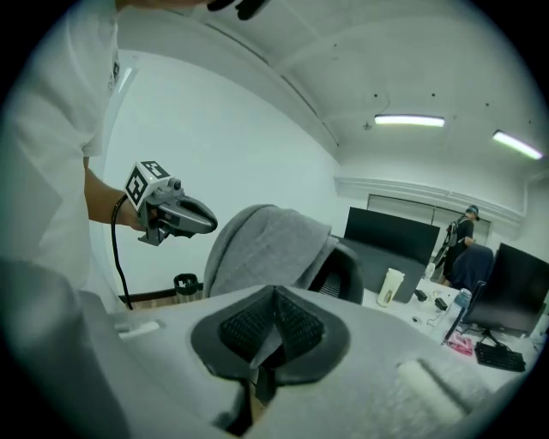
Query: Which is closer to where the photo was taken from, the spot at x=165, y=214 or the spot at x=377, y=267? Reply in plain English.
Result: The spot at x=165, y=214, by the look of it.
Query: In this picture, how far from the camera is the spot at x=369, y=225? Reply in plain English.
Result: About 0.801 m.
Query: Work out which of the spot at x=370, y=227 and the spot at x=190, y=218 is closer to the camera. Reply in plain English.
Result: The closer one is the spot at x=190, y=218.
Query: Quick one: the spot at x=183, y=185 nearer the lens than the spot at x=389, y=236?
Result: nope
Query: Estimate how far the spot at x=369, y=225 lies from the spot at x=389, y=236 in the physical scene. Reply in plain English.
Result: 0.159 m or so.
